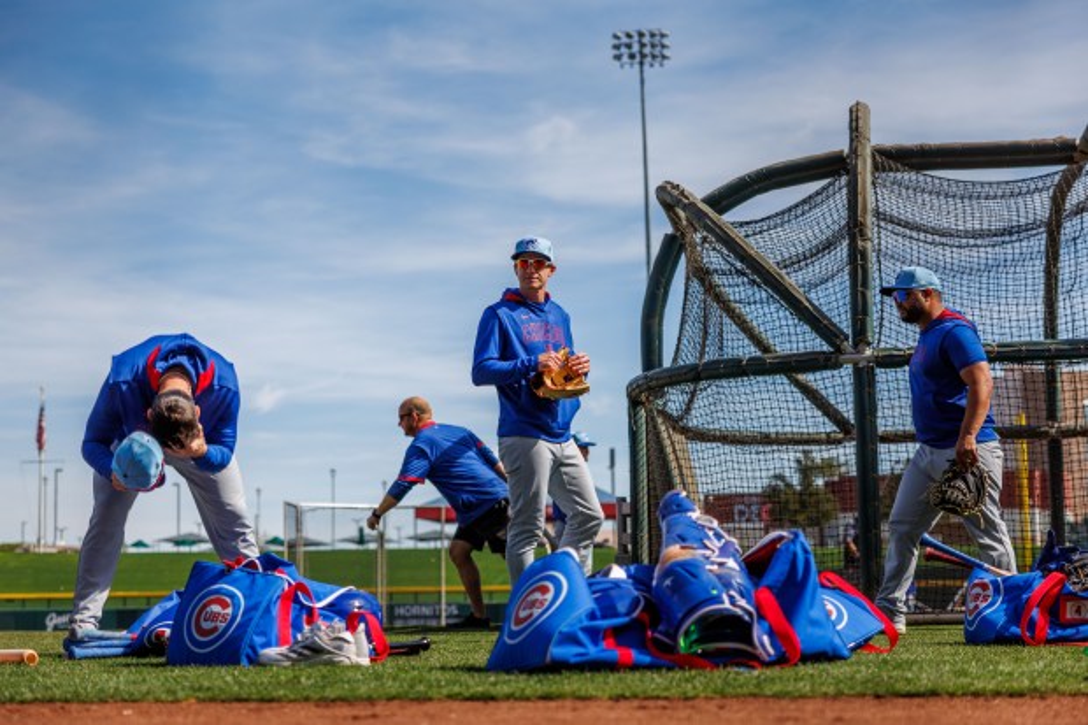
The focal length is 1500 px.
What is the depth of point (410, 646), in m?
7.63
